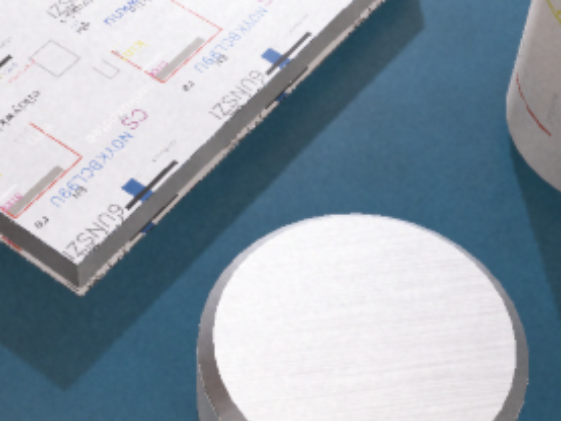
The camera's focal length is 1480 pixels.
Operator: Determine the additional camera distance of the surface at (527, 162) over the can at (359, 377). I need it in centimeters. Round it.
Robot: 8
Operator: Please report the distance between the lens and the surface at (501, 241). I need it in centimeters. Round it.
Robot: 44
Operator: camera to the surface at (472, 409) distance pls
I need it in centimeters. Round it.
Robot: 37
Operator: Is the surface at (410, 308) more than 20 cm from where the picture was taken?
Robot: yes
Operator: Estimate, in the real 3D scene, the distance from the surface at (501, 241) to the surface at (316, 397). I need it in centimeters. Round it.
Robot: 10
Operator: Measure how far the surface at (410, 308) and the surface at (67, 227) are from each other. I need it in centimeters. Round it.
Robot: 10
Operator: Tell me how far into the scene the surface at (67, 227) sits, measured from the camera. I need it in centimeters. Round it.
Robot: 42
